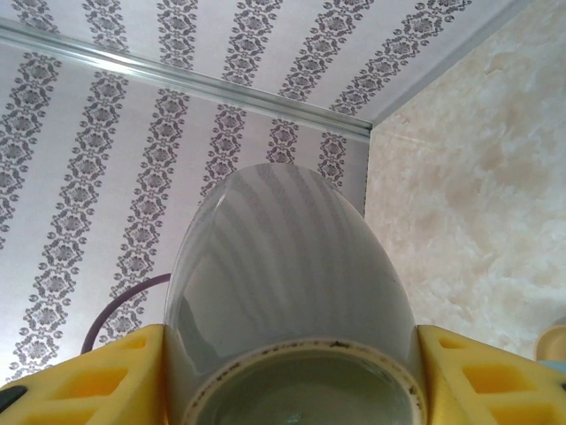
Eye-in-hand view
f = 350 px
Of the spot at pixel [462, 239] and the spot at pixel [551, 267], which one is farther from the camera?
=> The spot at pixel [462, 239].
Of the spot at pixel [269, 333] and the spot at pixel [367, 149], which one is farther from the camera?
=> The spot at pixel [367, 149].
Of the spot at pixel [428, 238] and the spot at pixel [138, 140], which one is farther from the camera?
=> The spot at pixel [138, 140].
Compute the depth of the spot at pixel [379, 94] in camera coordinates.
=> Roughly 31 inches.
